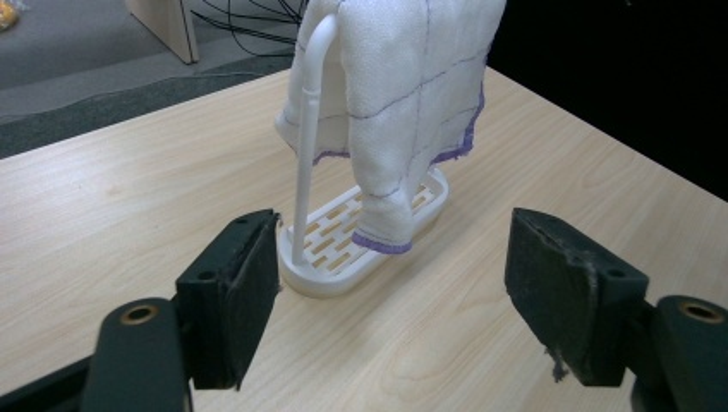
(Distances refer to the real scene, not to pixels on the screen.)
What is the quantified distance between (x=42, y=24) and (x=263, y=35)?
35.07 inches

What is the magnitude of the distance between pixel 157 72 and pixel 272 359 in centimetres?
154.8

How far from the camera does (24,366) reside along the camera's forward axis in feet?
0.696

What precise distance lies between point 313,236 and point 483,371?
155 mm

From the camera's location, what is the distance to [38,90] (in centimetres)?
127.3

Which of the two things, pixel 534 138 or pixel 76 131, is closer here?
pixel 534 138

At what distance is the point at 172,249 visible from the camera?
27.5cm

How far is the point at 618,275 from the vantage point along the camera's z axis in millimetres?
65

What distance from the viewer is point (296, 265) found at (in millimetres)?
254

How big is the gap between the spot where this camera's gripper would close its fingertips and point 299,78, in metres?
0.092

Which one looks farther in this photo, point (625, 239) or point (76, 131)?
point (76, 131)

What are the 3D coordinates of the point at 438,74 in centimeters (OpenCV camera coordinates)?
(3.7, -6.6, 18.7)

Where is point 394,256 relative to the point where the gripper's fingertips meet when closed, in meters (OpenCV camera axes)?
(0.015, 0.033, 0.189)

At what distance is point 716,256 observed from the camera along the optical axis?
36.3 cm

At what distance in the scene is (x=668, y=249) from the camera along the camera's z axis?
1.177 feet

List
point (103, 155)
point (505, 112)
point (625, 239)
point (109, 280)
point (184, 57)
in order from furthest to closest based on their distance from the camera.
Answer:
1. point (184, 57)
2. point (505, 112)
3. point (625, 239)
4. point (103, 155)
5. point (109, 280)

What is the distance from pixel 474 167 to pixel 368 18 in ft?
0.930

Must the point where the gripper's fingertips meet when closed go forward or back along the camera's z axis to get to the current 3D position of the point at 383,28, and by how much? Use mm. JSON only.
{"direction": "forward", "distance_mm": 28}

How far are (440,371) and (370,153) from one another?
0.164 meters

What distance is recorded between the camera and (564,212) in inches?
14.56

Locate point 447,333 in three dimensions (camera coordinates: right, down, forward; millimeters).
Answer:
(60, 92, 267)

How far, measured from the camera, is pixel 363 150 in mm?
166

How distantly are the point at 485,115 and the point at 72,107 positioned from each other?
1.394 meters

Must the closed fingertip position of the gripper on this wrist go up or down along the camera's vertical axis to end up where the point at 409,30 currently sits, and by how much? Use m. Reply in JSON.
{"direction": "up", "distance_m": 0.080}

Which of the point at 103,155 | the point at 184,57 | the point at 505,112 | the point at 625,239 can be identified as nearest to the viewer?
the point at 103,155

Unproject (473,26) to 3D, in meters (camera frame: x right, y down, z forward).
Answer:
(0.057, -0.094, 0.194)
